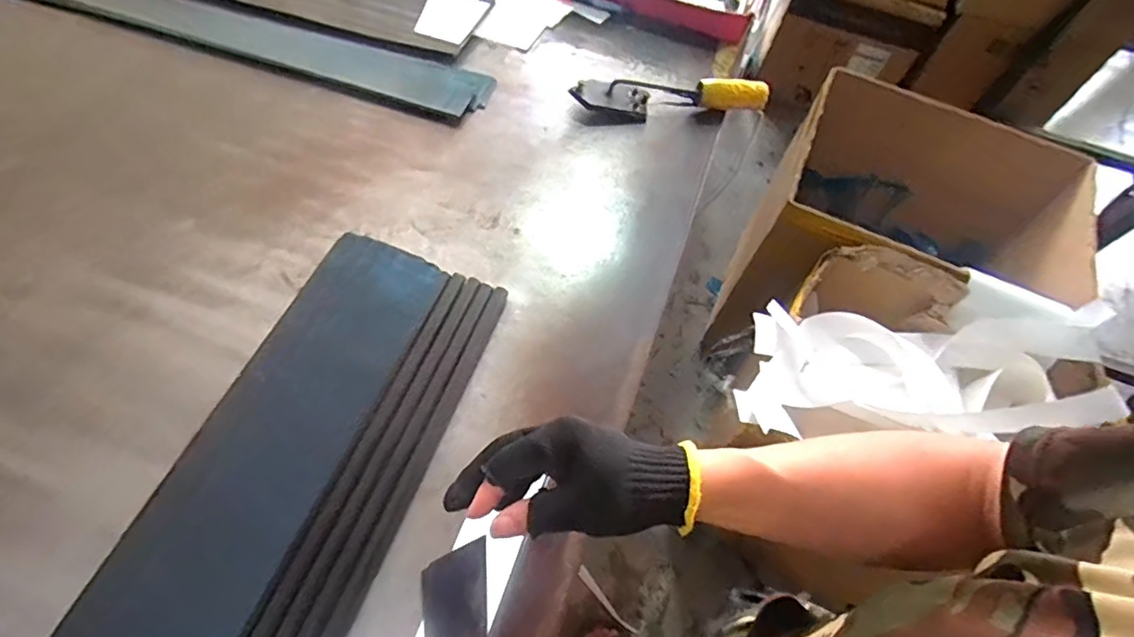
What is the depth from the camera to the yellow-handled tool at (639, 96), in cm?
79.2
